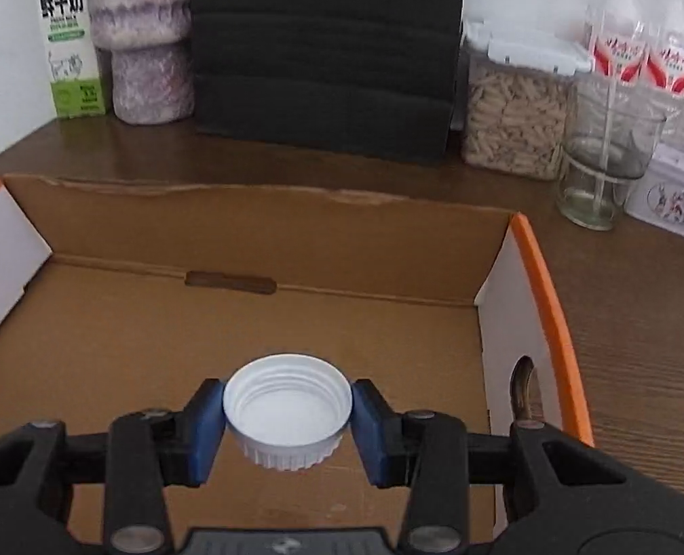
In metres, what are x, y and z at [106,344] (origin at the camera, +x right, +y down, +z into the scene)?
(-0.134, 0.039, 0.265)

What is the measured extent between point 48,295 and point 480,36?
40.0 centimetres

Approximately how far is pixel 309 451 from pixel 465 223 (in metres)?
0.179

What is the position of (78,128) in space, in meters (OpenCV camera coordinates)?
(-0.307, -0.177, 0.518)

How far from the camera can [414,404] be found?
0.814ft

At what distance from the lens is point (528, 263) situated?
23.3cm

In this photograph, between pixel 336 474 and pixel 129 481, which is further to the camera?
pixel 336 474

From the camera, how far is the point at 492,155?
447 millimetres

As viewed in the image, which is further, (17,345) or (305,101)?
(305,101)

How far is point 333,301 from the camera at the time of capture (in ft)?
0.997

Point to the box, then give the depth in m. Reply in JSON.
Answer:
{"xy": [551, 304], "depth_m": 0.203}

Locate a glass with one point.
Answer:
(599, 161)

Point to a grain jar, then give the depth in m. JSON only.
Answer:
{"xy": [514, 115], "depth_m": 0.415}

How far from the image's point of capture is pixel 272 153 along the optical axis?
18.49 inches

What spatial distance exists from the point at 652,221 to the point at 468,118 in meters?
0.200

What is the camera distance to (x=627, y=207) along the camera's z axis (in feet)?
1.357

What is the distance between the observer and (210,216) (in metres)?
0.285

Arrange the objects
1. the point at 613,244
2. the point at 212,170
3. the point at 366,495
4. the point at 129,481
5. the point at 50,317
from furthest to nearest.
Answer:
the point at 212,170, the point at 613,244, the point at 50,317, the point at 366,495, the point at 129,481

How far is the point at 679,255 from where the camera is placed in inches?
14.62

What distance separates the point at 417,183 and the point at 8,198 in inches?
12.88
